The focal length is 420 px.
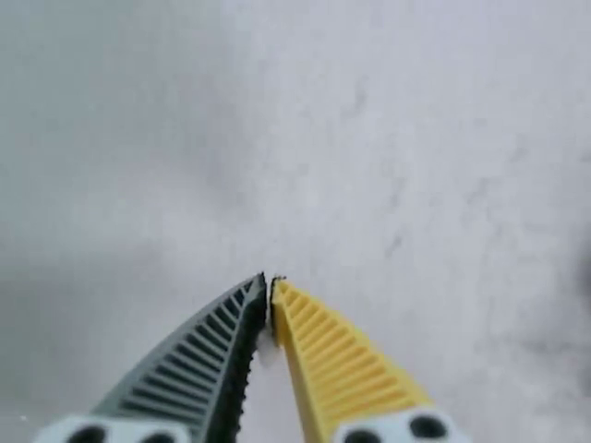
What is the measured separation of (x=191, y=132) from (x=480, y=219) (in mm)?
121

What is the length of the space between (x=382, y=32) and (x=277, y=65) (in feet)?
0.139

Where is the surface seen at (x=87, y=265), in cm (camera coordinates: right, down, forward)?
(-8.2, 1.7, 16.4)

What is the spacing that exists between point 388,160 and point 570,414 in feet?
0.456

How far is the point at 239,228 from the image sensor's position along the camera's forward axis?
0.544ft

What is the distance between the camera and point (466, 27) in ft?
0.534

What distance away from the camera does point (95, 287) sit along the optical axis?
0.541ft

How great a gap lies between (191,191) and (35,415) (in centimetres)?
11.1

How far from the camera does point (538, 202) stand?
0.172 meters

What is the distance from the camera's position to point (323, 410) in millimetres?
85

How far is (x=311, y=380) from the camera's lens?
9.3 centimetres

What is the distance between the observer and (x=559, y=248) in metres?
0.174

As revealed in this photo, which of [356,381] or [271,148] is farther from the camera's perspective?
[271,148]

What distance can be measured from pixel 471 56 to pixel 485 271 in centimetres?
8.6

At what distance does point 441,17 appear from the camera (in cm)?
16.2

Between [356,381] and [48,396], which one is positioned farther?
[48,396]

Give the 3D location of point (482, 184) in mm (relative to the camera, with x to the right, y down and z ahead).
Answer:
(75, -16, 169)

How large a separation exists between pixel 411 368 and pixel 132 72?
16.2 cm

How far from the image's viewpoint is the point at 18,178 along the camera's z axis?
0.159 meters

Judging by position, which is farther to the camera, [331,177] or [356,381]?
[331,177]

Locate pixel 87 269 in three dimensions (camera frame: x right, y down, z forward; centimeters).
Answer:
(-8.2, 1.9, 16.4)
